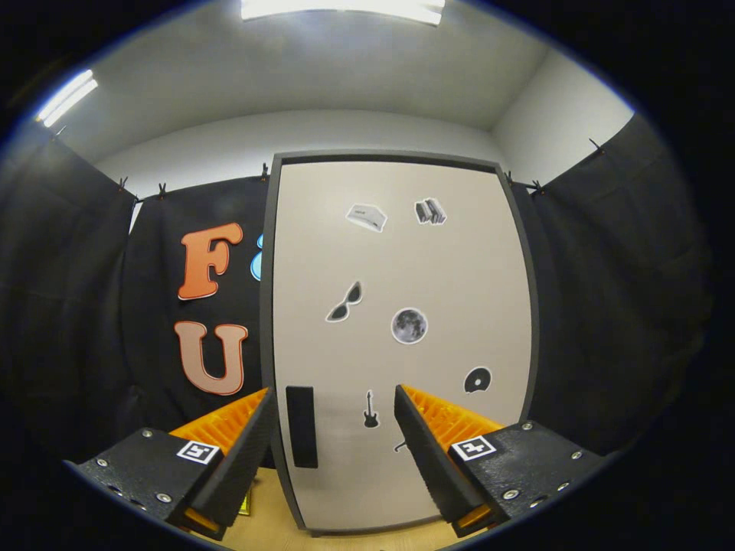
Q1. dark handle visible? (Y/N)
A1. Y

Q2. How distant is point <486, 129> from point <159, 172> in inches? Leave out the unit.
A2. 119.6

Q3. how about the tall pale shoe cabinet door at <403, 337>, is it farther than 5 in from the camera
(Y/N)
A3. Y

